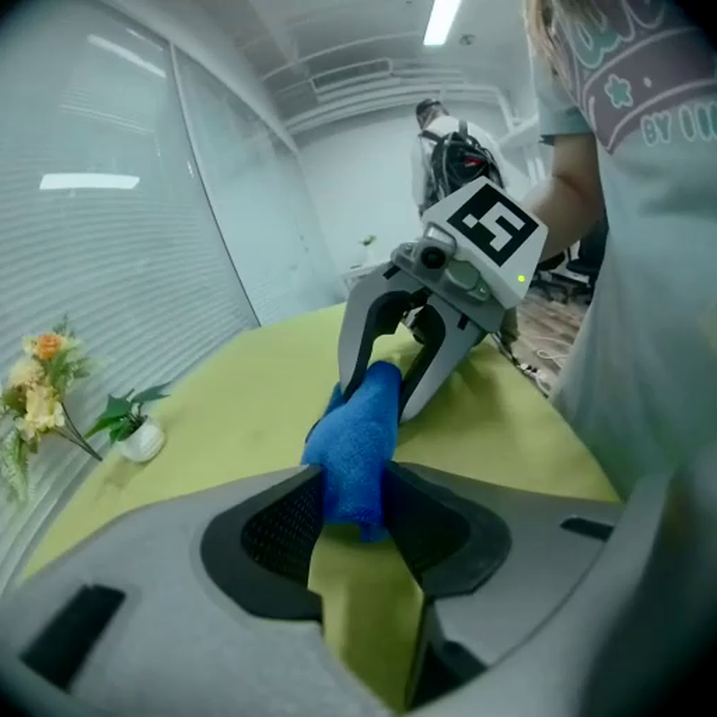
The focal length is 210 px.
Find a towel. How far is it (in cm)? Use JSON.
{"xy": [353, 441], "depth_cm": 10.8}
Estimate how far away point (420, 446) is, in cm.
14.1
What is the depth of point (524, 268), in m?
0.112
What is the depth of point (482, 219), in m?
0.119
